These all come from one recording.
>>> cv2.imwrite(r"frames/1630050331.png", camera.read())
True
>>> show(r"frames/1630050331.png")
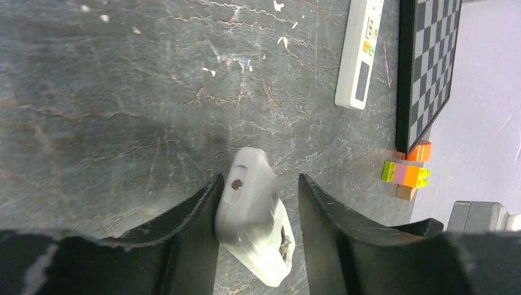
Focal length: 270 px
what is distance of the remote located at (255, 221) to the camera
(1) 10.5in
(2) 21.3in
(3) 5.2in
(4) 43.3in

(3)

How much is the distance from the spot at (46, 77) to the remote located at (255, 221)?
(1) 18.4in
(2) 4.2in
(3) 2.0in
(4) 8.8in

(2)

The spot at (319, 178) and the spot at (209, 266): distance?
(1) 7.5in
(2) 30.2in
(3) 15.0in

(1)

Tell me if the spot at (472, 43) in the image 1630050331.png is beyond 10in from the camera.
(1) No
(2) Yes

(2)

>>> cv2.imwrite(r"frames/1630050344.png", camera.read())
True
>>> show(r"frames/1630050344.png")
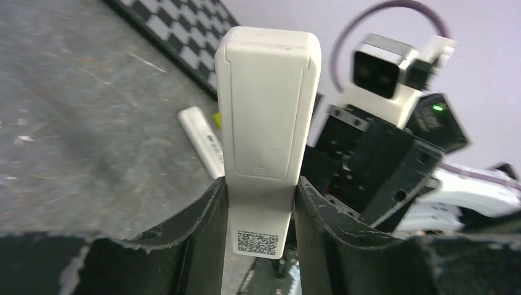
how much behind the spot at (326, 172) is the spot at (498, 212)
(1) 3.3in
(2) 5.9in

(2)

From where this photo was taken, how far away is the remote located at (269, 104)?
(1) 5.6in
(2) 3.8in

(2)

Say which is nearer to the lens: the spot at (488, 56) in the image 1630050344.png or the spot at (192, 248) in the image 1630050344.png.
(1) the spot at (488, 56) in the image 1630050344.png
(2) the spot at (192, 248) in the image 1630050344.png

(2)

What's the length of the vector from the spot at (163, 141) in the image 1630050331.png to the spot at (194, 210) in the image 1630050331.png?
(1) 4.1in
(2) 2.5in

(2)

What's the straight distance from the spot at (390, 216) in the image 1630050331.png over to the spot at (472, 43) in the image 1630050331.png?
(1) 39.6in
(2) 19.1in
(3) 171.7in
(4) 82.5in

(2)

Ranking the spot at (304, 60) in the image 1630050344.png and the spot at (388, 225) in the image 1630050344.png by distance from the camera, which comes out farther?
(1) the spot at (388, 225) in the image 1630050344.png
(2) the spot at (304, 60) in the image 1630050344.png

(1)

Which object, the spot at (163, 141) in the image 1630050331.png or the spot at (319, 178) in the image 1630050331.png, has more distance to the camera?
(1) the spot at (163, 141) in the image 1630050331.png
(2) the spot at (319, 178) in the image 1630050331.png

(2)

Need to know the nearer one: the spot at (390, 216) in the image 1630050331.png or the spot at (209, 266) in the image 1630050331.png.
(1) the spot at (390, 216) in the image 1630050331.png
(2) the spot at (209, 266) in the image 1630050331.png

(2)

